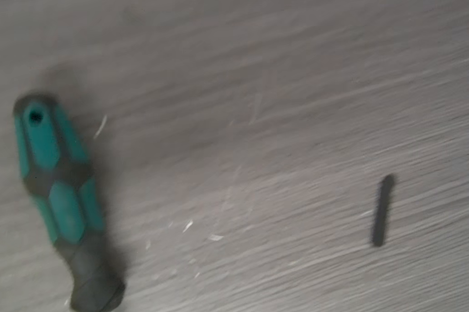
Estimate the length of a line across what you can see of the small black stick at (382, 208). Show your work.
Actual size ≈ 4.4 cm
Edges: (375, 246), (389, 174)
Size in the image = sqrt((389 - 375)^2 + (246 - 174)^2) = 73 px
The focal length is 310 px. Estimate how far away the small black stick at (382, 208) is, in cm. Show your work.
Depth = focal length * actual size / size in the image = 310 * 4.4 / 73 = 18.7 cm
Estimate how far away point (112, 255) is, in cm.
17.7
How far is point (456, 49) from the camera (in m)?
0.195
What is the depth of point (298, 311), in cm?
19.2
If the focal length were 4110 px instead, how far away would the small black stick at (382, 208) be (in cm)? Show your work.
Depth = focal length * actual size / size in the image = 4110 * 4.4 / 73 = 247.7 cm
